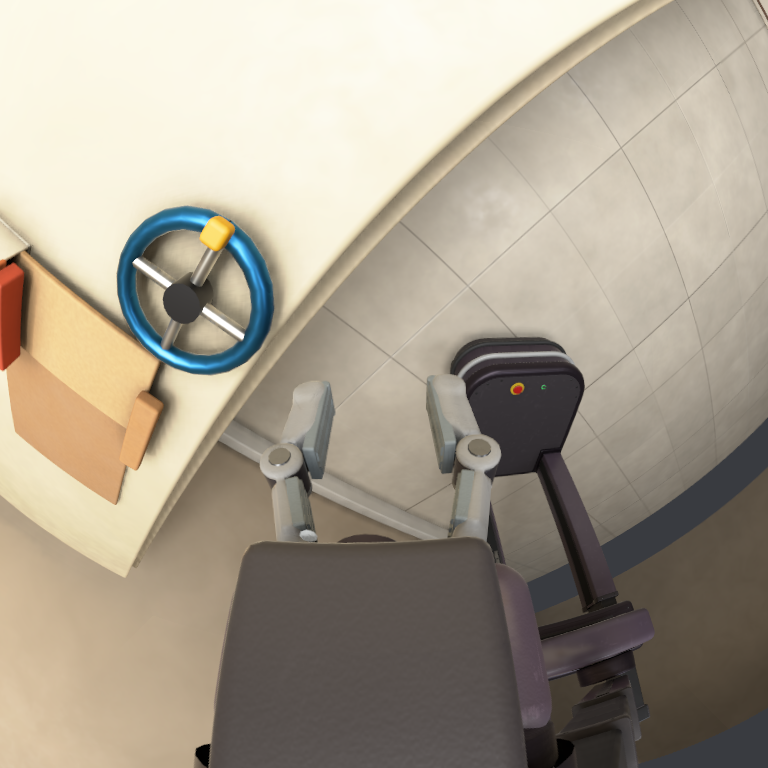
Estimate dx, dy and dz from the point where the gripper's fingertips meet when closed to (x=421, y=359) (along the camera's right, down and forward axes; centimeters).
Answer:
(14.7, -10.5, 120.2)

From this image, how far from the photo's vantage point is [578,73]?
0.65m

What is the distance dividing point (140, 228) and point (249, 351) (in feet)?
0.38

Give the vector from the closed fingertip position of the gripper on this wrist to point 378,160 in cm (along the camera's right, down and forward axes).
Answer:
(-0.2, -14.3, 5.5)

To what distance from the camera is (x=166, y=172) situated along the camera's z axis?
16.6 cm

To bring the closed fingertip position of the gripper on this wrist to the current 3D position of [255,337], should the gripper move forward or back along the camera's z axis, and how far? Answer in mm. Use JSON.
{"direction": "forward", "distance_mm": 96}

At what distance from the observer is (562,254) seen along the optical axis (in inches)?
41.56

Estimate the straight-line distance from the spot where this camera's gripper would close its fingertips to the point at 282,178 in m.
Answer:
0.16

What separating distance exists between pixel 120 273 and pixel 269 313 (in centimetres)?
11.7

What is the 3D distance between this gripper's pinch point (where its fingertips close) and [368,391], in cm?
129.4

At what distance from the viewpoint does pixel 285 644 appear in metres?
0.03

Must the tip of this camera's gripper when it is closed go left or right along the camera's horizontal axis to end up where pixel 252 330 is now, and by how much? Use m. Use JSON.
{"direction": "left", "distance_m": 0.085}

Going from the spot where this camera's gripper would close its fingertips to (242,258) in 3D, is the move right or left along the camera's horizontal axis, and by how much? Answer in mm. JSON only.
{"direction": "left", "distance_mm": 83}

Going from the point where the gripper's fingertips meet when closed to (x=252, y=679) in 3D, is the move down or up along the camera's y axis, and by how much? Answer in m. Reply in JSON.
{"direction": "down", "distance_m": 0.020}

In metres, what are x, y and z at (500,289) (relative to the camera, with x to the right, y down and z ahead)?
(0.417, -0.338, 1.146)

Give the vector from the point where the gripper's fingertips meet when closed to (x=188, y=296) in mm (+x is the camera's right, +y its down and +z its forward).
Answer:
(-125, -66, 72)

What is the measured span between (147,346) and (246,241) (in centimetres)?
11.8

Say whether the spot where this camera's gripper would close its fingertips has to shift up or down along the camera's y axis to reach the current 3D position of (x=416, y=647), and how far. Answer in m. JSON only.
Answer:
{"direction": "down", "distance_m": 0.017}

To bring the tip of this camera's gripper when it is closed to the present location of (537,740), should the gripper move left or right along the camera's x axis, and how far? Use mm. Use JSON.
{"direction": "right", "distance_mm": 23}

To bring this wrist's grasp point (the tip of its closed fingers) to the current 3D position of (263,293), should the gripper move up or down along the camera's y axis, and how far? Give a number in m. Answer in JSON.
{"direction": "up", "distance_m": 0.066}
